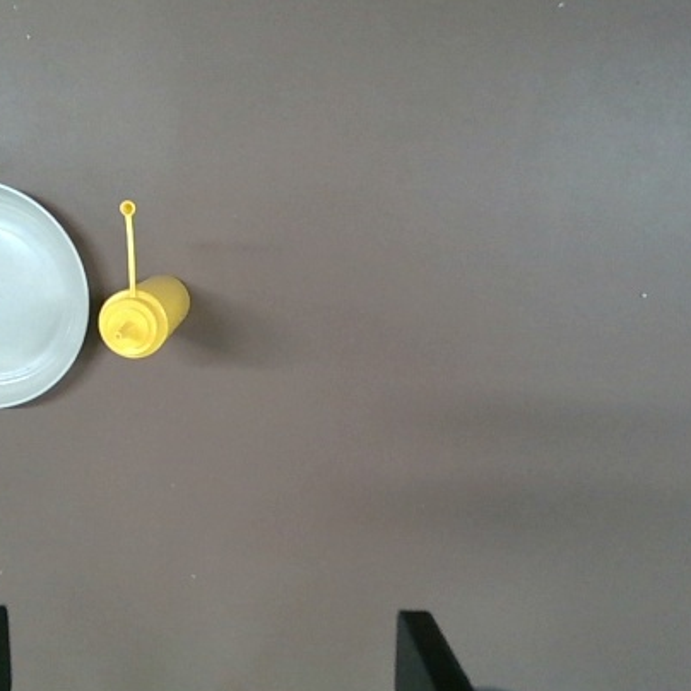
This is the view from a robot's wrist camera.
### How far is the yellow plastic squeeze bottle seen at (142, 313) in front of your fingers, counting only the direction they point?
28.7 centimeters

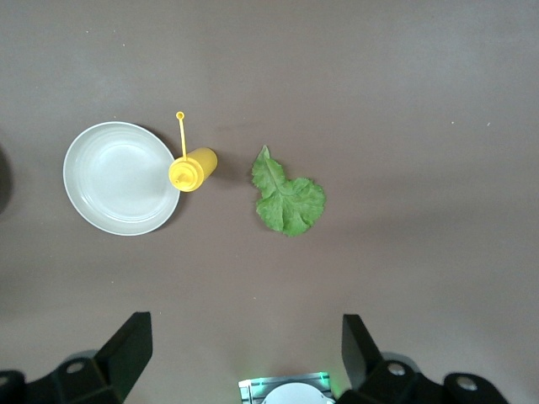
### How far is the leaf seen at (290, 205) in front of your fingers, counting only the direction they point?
42.6 centimeters

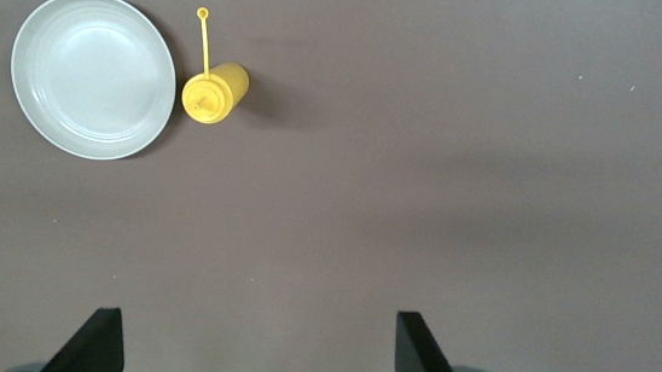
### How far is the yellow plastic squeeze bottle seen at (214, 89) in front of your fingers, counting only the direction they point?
27.1 centimeters

